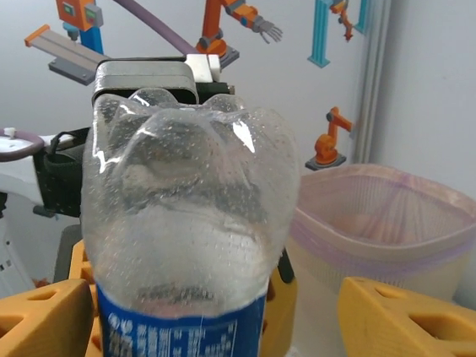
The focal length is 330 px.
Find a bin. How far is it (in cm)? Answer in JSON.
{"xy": [386, 224], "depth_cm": 62.7}
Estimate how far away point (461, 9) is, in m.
0.66
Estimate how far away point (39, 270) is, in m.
0.77
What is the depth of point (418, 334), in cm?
6.2
